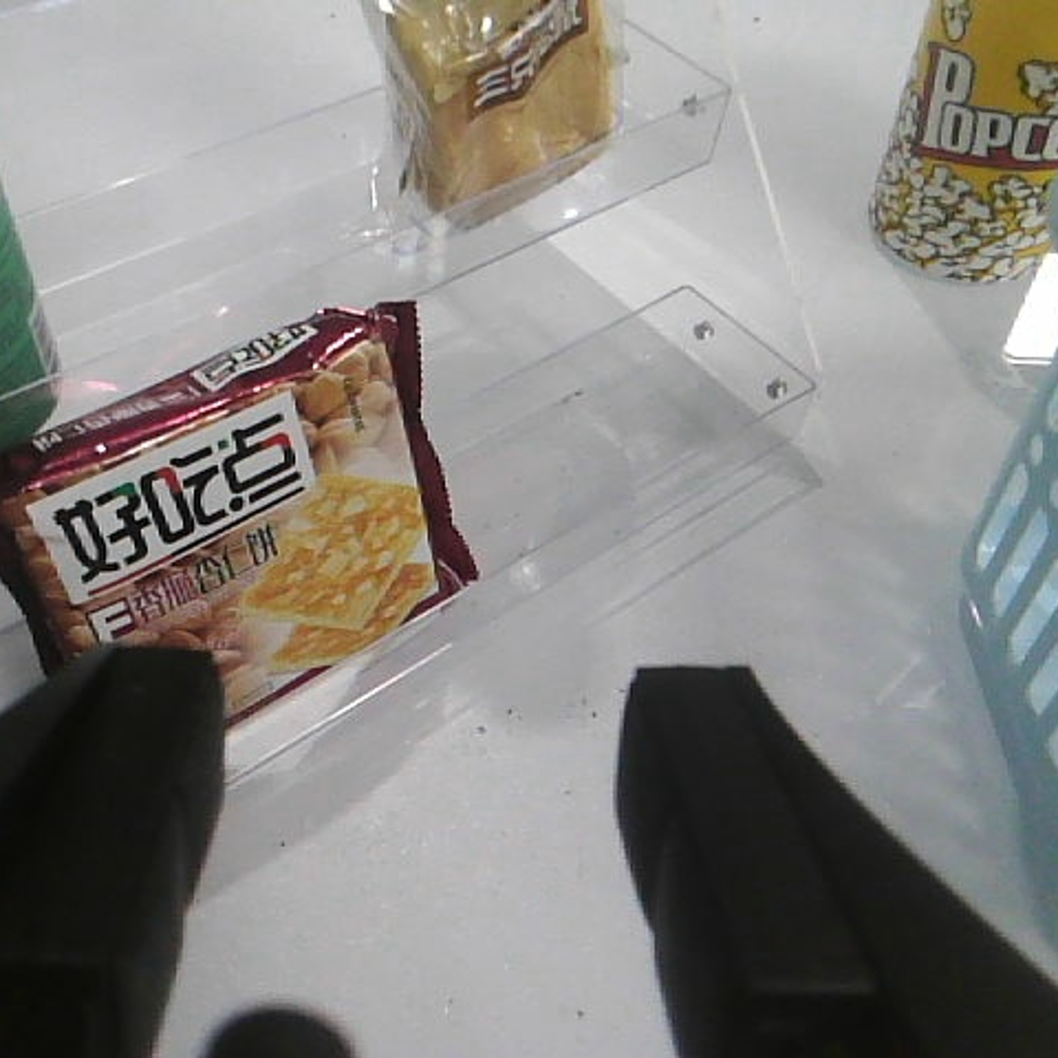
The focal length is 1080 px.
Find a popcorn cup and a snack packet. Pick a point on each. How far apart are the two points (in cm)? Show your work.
Popcorn cup: pixel (986, 135), depth ≈ 47.9 cm
Snack packet: pixel (225, 543), depth ≈ 32.4 cm
Difference across the image ≈ 34.9 cm
Depth difference = 47.9 − 32.4 = 15.5 cm
Straight-line distance = √(difference across the image² + depth difference²) = √(34.9² + 15.5²) = 38.2 cm
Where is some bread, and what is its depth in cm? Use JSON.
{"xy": [501, 89], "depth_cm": 35.1}
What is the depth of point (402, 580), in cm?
37.5
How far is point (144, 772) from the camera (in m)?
0.092
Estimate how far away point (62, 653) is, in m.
0.316
